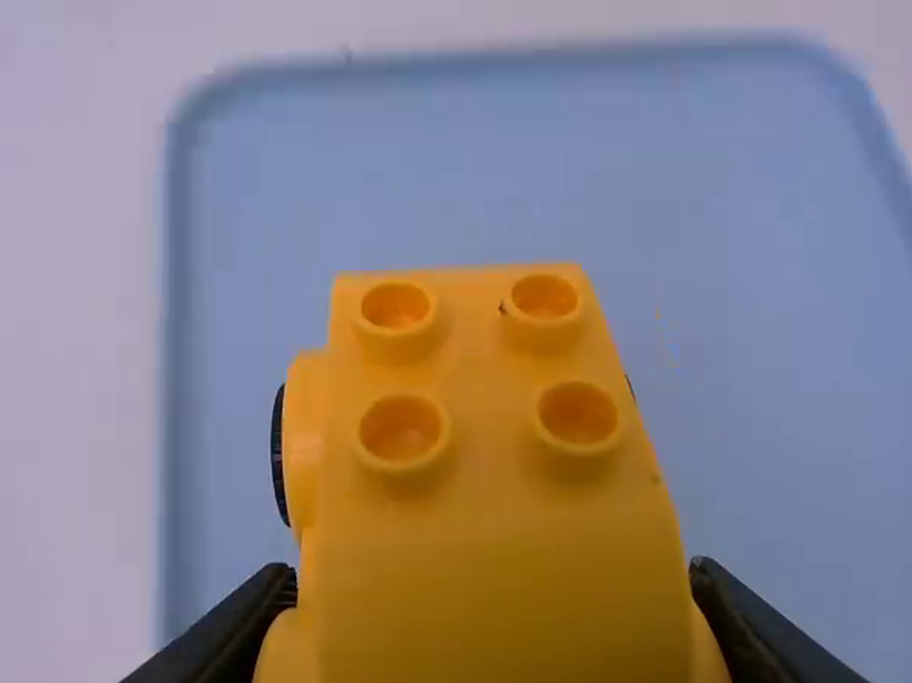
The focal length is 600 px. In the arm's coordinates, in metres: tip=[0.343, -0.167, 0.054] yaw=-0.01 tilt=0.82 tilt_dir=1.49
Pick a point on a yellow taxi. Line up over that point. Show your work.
Yellow taxi: at (501, 568)
Where the gripper would land: (489, 596)
Gap right in the picture ≈ -0.001 m
Gap up in the picture ≈ 0.002 m
Picture right, in the arm's axes = (cos(yaw), sin(yaw)) = (cos(-0.01), sin(-0.01)) = (1.000, -0.010)
Picture up, in the arm's axes = (-sin(yaw), cos(yaw)) = (0.010, 1.000)
Move = gap right · picture right + gap up · picture up = -0.001 · (1.000, -0.010) + 0.002 · (0.010, 1.000) = (-0.001, 0.002) m
Goal = tip + move = (0.343, -0.167) + (-0.001, 0.002) = (0.342, -0.165) m
Length of the move = √((-0.001)² + 0.002²) = 0.002 m
Lined up already (within 0.02 m)? 0.002 < 0.02, so yes
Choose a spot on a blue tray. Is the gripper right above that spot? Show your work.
Blue tray: at (759, 275)
Where the gripper would land: (489, 596)
Gap right in the picture ≈ 0.109 m
Gap up in the picture ≈ 0.114 m
Picture right, in the arm's axes = (cos(yaw), sin(yaw)) = (cos(-0.01), sin(-0.01)) = (1.000, -0.010)
Picture up, in the arm's axes = (-sin(yaw), cos(yaw)) = (0.010, 1.000)
Move = gap right · picture right + gap up · picture up = 0.109 · (1.000, -0.010) + 0.114 · (0.010, 1.000) = (0.110, 0.113) m
Goal = tip + move = (0.343, -0.167) + (0.110, 0.113) = (0.453, -0.054) m
Length of the move = √(0.110² + 0.113²) = 0.158 m
Lined up (within 0.02 m)? 0.158 ≥ 0.02, so no
